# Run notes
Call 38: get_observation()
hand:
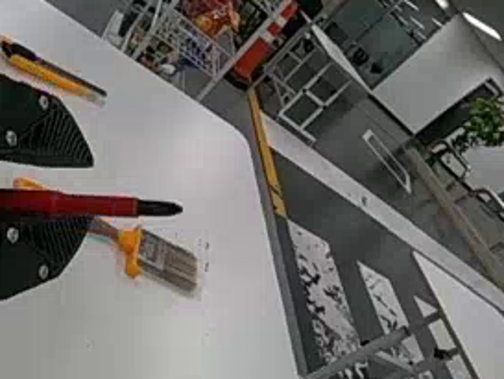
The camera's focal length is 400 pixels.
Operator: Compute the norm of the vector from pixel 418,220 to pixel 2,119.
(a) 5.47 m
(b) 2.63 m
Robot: (a)
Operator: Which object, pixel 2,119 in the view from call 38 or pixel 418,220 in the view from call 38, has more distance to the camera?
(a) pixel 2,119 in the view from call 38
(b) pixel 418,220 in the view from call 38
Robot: (b)
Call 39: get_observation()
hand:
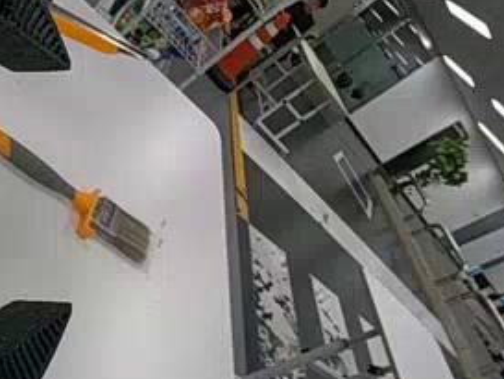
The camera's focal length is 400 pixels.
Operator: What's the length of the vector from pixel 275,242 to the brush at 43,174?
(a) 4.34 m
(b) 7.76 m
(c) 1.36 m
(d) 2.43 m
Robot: (d)
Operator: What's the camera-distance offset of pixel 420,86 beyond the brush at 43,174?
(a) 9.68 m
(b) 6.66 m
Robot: (b)
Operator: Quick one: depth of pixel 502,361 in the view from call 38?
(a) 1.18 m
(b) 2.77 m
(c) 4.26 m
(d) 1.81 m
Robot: (a)
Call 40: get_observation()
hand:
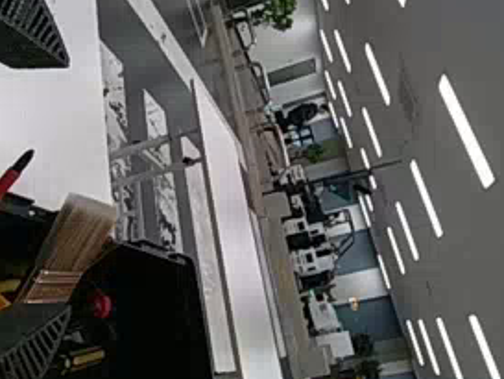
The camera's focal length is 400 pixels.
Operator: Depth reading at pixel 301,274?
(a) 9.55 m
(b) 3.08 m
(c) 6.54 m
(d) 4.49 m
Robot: (a)
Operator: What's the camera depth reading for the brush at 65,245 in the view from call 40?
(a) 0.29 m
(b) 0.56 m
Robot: (a)
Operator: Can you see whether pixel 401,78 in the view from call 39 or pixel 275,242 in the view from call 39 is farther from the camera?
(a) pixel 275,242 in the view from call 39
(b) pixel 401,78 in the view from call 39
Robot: (b)
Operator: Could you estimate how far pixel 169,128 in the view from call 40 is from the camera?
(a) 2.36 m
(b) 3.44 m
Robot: (b)
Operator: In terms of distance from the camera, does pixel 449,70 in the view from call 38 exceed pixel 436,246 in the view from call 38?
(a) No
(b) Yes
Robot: (b)
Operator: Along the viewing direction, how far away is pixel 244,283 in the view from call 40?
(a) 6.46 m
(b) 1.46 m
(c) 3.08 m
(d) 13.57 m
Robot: (b)
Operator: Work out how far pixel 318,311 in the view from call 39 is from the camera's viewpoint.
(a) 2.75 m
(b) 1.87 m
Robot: (a)
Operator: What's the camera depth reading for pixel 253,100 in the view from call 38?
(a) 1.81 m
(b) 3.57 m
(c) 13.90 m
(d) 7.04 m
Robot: (b)
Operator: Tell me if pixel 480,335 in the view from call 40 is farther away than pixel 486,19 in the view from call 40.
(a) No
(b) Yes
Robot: (b)
